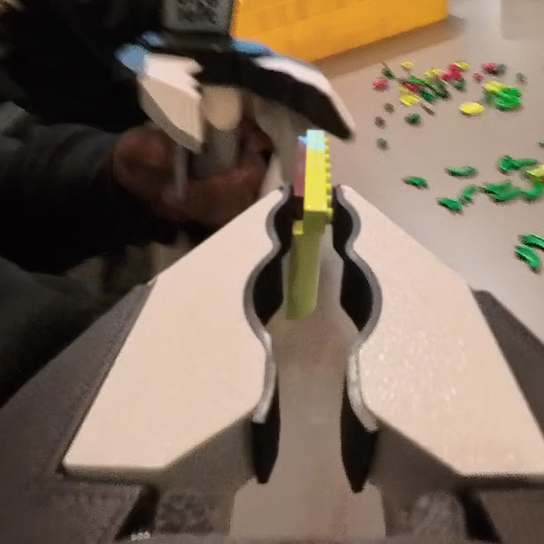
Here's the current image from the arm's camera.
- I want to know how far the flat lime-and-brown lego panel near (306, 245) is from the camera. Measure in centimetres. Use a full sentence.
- Relative to the camera, the flat lime-and-brown lego panel near (306, 245) sits at a depth of 15.3 cm.
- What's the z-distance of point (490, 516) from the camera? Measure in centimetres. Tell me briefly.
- Along the camera's viewing axis, point (490, 516) is 6.0 cm out.
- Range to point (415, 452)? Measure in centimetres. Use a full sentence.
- From the viewpoint of this photo, point (415, 452) is 6.7 cm away.
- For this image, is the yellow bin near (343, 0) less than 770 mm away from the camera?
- yes
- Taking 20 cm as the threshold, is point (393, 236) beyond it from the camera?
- no
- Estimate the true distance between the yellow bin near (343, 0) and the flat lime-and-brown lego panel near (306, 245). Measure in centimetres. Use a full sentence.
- In the real scene, the yellow bin near (343, 0) and the flat lime-and-brown lego panel near (306, 245) are separated by 50.6 cm, point to point.
